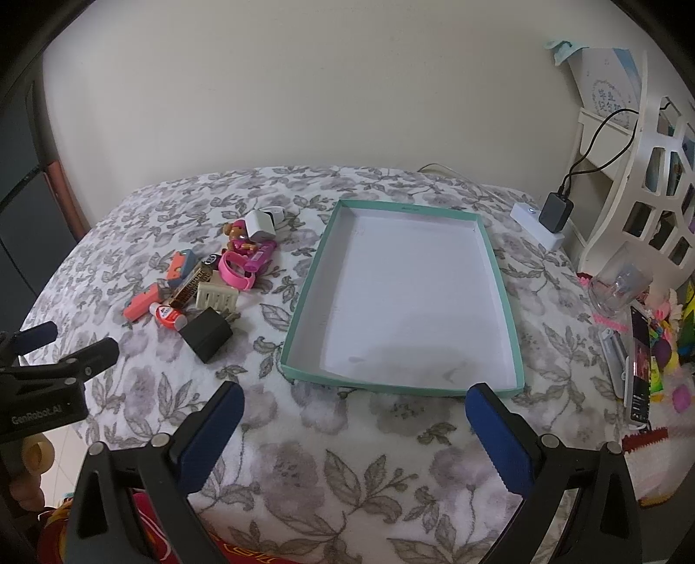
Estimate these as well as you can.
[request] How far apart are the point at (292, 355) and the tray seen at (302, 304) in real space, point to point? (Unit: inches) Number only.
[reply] 2.4
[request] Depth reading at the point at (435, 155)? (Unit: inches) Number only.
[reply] 21.4
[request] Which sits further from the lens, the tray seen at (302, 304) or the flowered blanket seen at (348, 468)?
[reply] tray
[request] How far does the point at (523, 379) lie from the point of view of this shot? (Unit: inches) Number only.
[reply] 8.4
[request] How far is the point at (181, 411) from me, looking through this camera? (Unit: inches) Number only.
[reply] 8.8
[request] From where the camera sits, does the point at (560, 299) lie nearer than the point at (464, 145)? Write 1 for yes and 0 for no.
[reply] 1
